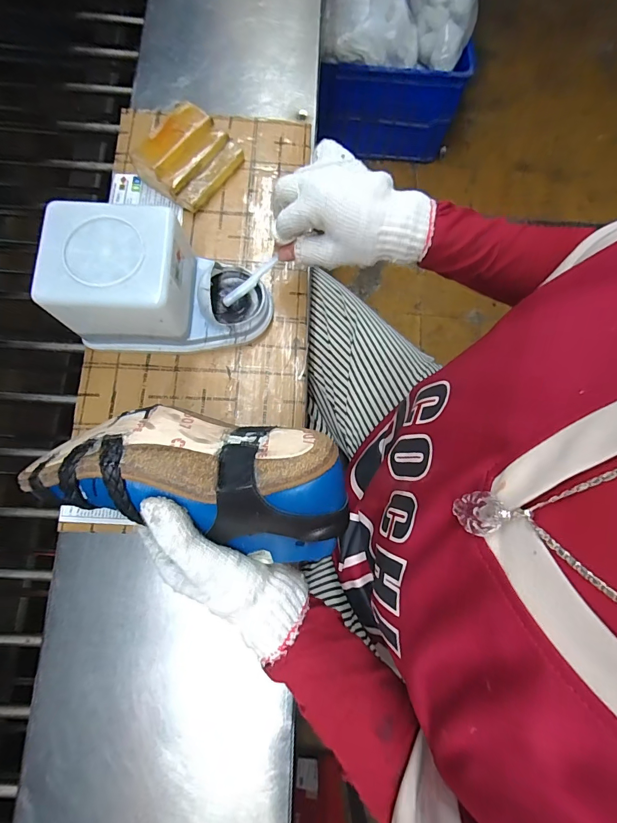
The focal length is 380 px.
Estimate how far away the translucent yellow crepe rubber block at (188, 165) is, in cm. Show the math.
Endpoints: (211, 118), (150, 187)
True size ≈ 10.5 cm
Size in pixels = √((211 - 150)² + (187 - 118)²) = 92 px
Depth = focal length · true size / size in pixels = 380 · 10.5 / 92 = 43.4 cm
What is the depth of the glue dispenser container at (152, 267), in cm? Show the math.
Endpoints: (30, 291), (273, 304)
True size ≈ 23.3 cm
Size in pixels = √((273 - 30)² + (304 - 291)²) = 243 px
Depth = focal length · true size / size in pixels = 380 · 23.3 / 243 = 36.4 cm
